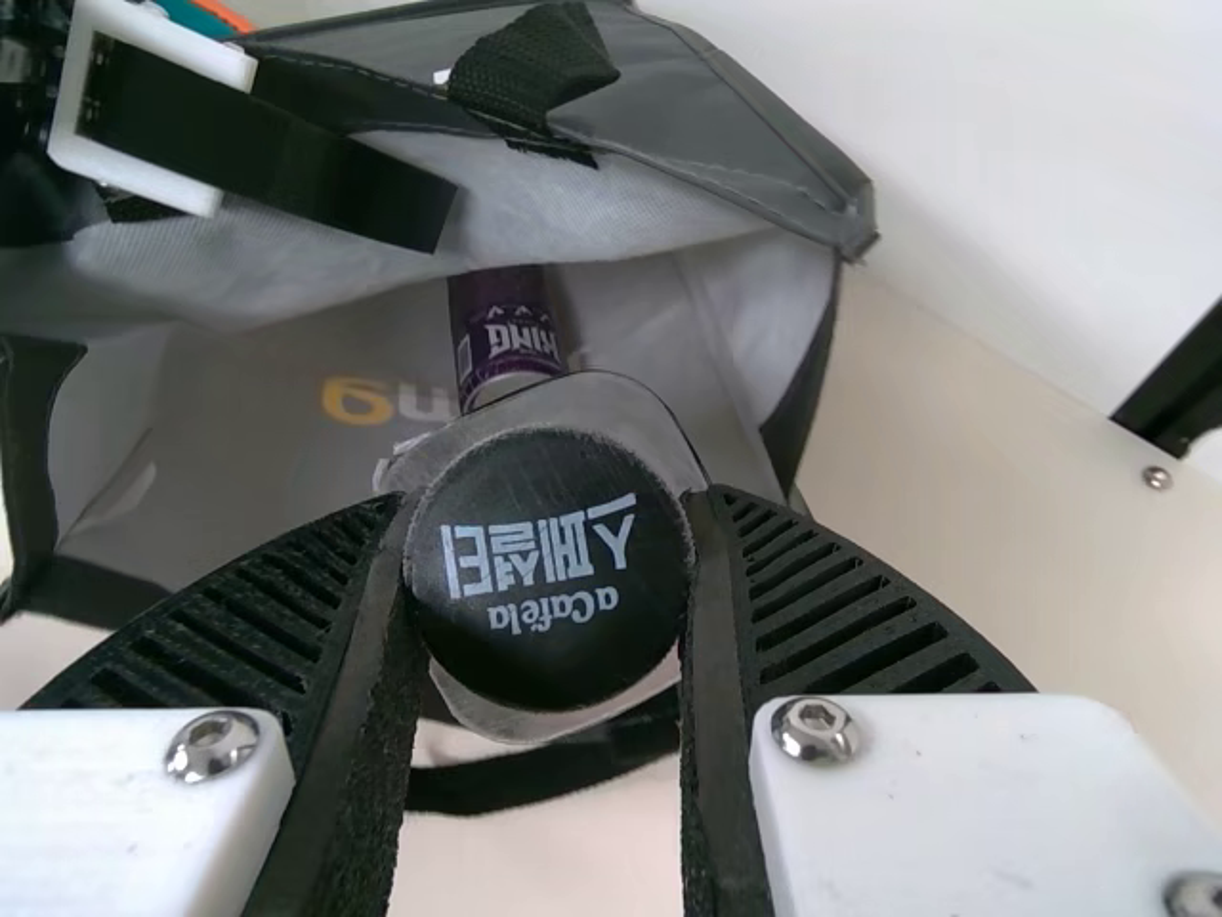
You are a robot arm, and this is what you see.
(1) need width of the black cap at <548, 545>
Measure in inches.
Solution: Approx. 1.4 inches
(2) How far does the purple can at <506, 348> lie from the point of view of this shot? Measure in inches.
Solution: Approx. 14.1 inches
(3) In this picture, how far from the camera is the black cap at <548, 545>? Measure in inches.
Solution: Approx. 3.7 inches
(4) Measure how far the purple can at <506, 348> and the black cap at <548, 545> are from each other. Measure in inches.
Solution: Approx. 10.8 inches
